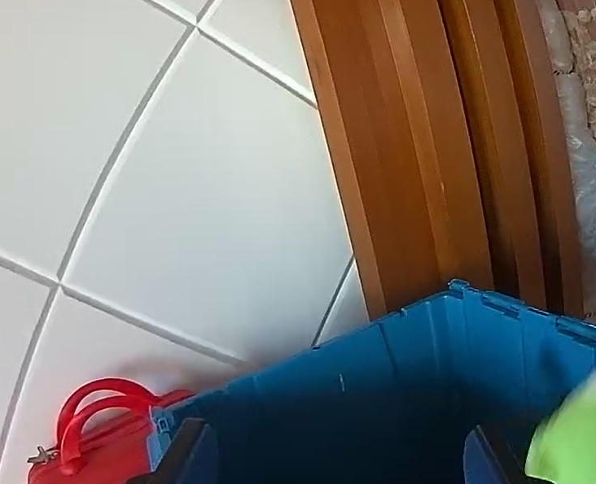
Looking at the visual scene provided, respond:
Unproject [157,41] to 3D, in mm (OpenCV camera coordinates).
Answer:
(-205, -294, 668)

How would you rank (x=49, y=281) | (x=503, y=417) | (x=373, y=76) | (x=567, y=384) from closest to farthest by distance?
1. (x=567, y=384)
2. (x=503, y=417)
3. (x=49, y=281)
4. (x=373, y=76)

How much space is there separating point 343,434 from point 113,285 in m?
0.369

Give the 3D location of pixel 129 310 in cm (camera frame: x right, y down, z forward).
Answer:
(-24.0, 9.2, 67.7)

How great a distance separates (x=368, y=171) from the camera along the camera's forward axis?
28.26 inches

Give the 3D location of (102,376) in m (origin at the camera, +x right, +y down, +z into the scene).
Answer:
(-0.283, 0.184, 0.661)

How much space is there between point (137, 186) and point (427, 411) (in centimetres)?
49.4

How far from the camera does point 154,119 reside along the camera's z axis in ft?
2.219

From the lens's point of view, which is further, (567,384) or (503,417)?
(503,417)

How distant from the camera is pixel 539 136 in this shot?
2.717 ft

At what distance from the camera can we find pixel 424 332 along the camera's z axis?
0.601 m

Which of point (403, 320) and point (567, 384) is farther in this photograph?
point (403, 320)

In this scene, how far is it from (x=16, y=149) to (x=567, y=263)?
969mm

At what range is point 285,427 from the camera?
0.542 metres

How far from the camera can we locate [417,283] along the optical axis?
774 mm

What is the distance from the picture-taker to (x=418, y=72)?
695 mm

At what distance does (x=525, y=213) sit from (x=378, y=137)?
0.315m

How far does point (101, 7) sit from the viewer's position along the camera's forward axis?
0.624 m

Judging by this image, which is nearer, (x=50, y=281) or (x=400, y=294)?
(x=50, y=281)

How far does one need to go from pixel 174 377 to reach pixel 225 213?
0.255 metres

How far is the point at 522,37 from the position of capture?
78.9cm

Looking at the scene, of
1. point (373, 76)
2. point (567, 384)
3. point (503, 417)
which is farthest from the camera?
point (373, 76)

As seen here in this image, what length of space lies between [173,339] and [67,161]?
0.297 meters
